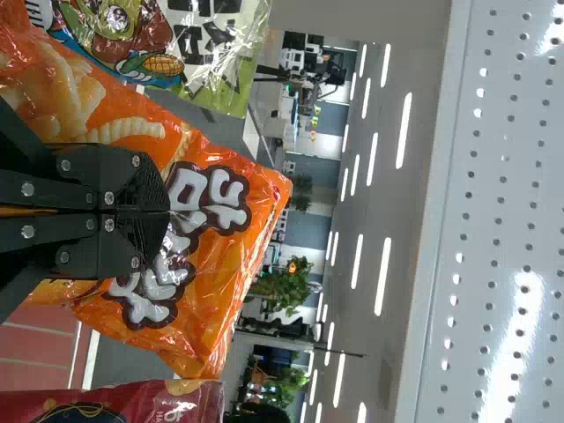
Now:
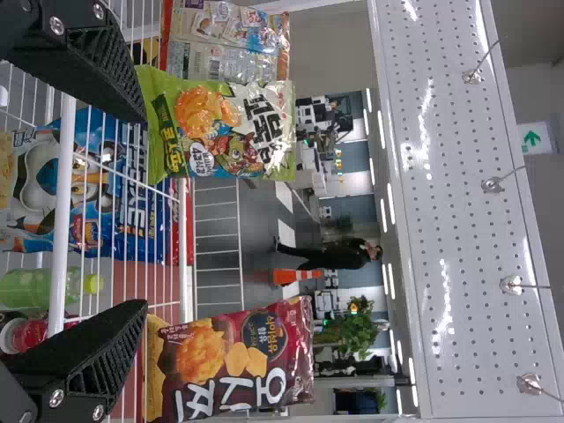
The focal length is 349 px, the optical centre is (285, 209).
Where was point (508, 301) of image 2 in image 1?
out of view
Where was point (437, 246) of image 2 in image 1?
[480, 315]
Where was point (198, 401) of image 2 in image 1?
out of view
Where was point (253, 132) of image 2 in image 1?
out of view
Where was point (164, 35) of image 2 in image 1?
out of view
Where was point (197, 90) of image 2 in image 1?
out of view
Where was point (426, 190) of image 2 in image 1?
[488, 204]
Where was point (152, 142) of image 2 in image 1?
out of view
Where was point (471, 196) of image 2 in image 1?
out of view
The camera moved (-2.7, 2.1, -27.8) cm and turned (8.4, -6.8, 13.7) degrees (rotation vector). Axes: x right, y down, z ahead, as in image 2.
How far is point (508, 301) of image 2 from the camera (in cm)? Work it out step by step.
Match in image 1: out of view, so can't triangulate
Estimated depth ≈ 47.9 cm
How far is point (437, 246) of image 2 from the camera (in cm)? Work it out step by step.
Match in image 1: (480, 315)
Lens distortion: small
Corrected for the turn = (480, 315) rotated by (-8.4, 6.8, -13.7) degrees = (580, 323)
Parallax in x = 580 − 437 = 143 px
Pixels from centre = 580 − 285 = 295 px
Depth = (focal length × move right − pixels from centre × move ahead) ÷ parallax = (349 × (-2.7) − 295 × (-27.8)) ÷ 143 = (-942.3 − (-8201)) ÷ 143 = 7258.7 ÷ 143 = 50.8 cm
